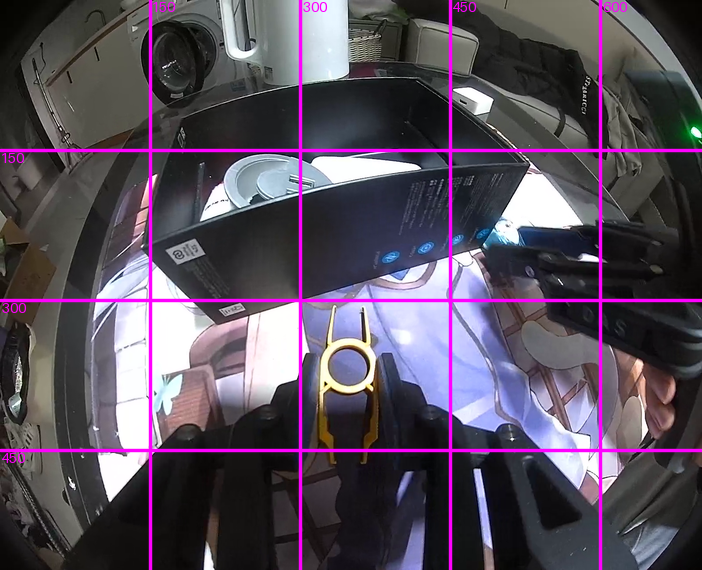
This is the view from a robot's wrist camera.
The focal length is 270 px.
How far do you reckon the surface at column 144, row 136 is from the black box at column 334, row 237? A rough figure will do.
42cm
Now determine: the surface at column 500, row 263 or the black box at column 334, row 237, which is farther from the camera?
the surface at column 500, row 263
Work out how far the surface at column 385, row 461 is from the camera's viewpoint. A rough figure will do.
11cm
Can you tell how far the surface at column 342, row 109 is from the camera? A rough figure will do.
16cm
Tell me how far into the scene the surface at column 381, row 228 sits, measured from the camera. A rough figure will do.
11cm
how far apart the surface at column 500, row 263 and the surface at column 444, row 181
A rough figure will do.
8cm
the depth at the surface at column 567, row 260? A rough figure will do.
9cm
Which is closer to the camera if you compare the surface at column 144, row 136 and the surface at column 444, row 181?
the surface at column 444, row 181
